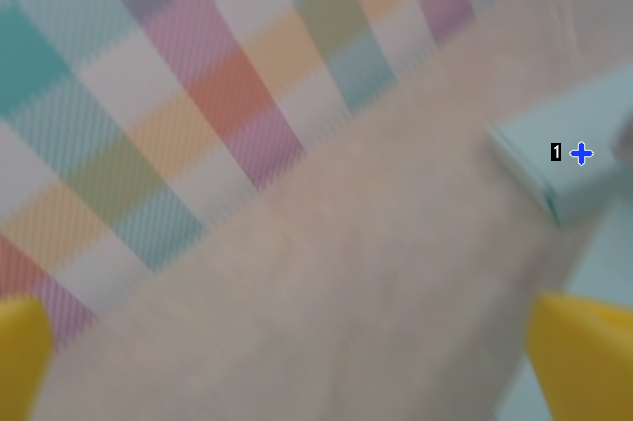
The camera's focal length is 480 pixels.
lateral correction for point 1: Right
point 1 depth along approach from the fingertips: 26.7 centimetres
